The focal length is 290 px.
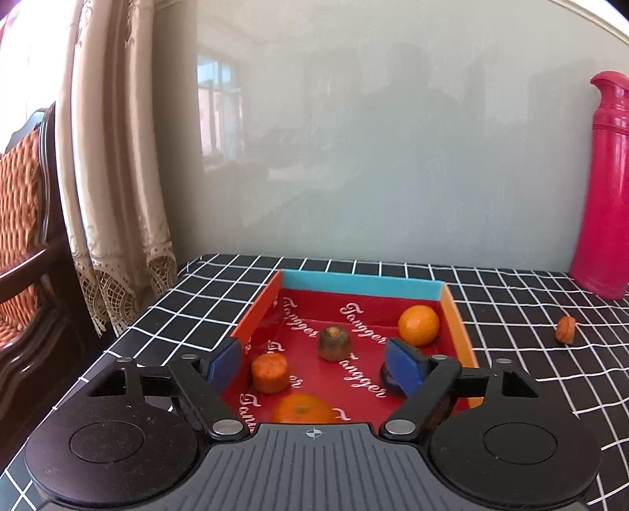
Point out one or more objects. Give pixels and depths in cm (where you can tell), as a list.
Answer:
- red thermos [606,189]
- black checked tablecloth [511,291]: 35.9 cm
- red box [458,318]: 21.5 cm
- wooden chair [28,220]
- round orange [419,325]: 25.7 cm

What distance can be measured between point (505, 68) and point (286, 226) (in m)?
0.484

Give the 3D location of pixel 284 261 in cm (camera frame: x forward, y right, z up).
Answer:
(46.7, -4.7, 1.5)

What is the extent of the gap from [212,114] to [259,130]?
0.099 m

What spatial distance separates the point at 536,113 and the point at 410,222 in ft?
1.031

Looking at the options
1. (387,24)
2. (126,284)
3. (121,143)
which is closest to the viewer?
(387,24)

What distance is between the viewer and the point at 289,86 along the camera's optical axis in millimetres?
411

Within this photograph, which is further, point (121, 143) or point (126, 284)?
point (126, 284)

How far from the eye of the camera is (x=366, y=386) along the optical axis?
228 millimetres

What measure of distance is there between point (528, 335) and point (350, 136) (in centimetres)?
38.3

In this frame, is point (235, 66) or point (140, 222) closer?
point (235, 66)

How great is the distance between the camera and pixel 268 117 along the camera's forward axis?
1.438 ft

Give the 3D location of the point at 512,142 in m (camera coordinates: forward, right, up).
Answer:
(0.368, 0.327, 0.212)

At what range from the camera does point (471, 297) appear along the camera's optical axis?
353 mm

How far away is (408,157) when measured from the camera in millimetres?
423

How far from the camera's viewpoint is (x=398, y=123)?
1.327 feet

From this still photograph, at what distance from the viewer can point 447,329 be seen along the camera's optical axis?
23.6cm

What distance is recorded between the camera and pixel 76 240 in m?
0.402
